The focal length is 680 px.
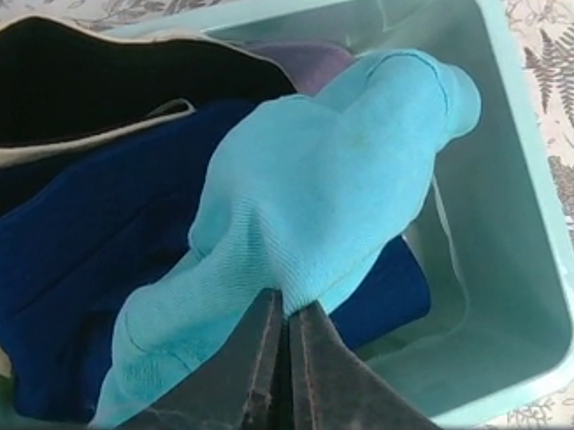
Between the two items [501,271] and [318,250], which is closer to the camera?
[318,250]

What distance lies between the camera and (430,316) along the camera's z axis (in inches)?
16.67

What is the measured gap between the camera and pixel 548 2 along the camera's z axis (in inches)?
19.27

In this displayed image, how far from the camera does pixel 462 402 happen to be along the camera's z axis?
1.033ft

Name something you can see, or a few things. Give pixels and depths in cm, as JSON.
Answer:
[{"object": "dark blue hat", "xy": [60, 258], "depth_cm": 27.1}, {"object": "teal hat", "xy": [315, 179], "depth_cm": 15.1}, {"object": "bin", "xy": [516, 258], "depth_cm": 35.3}]

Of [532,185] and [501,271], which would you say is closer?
[532,185]

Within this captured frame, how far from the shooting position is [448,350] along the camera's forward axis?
38.9cm

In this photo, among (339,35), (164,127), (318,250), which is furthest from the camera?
(339,35)

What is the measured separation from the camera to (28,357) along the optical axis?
0.919 ft

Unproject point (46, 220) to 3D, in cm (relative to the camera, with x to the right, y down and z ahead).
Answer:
(-8.9, 0.2, 25.4)

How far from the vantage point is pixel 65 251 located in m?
0.27

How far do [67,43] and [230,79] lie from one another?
0.09 meters

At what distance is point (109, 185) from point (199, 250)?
0.13m

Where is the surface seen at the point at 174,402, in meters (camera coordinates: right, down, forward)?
(-0.014, 0.024, 0.086)

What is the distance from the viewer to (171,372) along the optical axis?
0.510 ft

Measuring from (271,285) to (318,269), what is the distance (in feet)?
0.03

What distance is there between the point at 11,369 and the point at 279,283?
21.7cm

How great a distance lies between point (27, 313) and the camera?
0.27 meters
